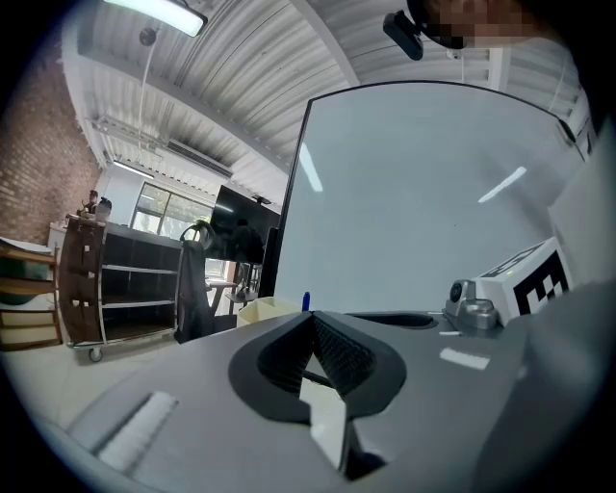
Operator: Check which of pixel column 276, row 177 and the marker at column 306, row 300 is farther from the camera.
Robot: pixel column 276, row 177
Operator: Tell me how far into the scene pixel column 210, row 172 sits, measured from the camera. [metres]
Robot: 2.38 m
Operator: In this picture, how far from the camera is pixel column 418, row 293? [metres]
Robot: 0.20 m
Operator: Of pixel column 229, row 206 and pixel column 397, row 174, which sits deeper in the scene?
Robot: pixel column 229, row 206
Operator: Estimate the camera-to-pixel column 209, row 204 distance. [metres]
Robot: 4.11 m
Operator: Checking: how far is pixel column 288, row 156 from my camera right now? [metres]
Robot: 2.40 m
